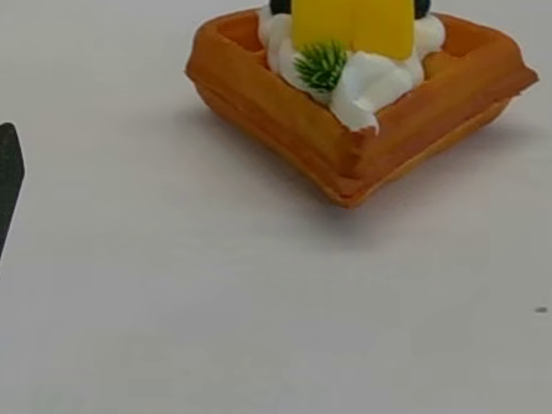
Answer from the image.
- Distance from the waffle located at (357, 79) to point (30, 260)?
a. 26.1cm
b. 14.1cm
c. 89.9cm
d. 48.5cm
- b
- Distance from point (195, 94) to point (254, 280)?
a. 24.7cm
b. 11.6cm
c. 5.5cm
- b
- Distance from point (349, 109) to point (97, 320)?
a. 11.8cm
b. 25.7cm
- a
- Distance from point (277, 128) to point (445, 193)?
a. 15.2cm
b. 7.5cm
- b
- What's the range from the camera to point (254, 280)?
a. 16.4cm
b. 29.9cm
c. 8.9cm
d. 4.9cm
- b
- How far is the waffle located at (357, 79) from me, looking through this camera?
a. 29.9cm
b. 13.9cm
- a
